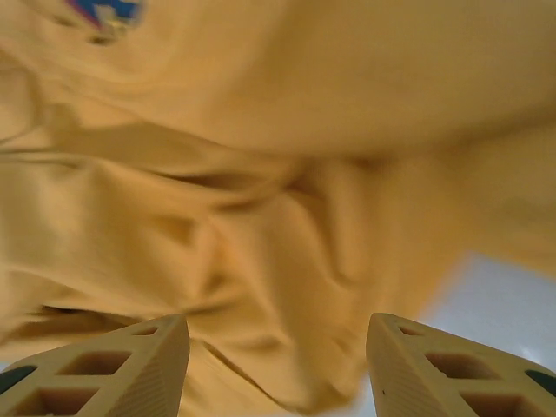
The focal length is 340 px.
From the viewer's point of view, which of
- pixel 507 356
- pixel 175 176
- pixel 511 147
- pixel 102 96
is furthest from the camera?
pixel 102 96

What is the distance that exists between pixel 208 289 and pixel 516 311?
0.147 metres

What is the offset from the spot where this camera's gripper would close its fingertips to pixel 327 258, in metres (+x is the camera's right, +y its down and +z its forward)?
(0.024, -0.009, 0.071)

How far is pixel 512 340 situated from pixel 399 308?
2.08 inches

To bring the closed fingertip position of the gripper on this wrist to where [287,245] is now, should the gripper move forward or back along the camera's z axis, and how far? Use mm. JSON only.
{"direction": "forward", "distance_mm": 72}

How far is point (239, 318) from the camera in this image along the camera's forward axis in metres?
0.174

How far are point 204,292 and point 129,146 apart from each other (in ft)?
0.301

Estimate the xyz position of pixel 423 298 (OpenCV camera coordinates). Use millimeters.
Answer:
(69, 43, 160)

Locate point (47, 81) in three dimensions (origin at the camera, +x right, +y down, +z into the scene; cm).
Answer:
(-15.3, -8.4, 22.7)

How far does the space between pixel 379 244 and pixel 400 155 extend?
4.2 centimetres

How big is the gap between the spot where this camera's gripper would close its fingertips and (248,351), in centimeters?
8.8

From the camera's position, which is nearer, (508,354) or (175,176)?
(508,354)

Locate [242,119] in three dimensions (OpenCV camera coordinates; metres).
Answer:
(-0.016, -0.041, 0.162)

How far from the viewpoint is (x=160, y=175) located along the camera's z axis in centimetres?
17.7

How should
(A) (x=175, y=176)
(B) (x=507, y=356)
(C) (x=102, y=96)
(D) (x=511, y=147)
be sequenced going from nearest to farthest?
(B) (x=507, y=356) < (D) (x=511, y=147) < (A) (x=175, y=176) < (C) (x=102, y=96)

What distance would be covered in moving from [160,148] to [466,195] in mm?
153

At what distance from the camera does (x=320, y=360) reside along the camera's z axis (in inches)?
6.70

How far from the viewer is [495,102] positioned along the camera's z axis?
0.463ft

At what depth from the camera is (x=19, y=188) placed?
191 mm

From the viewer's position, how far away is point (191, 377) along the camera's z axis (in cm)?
20.3

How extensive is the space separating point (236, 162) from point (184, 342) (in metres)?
0.099

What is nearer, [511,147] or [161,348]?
[161,348]

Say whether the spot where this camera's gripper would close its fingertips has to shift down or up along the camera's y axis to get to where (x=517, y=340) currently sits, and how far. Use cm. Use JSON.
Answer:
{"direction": "down", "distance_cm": 2.8}

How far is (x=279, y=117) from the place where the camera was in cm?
15.8

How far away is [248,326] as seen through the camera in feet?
0.560

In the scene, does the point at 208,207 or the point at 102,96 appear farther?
the point at 102,96

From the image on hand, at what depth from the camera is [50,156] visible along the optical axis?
0.197m
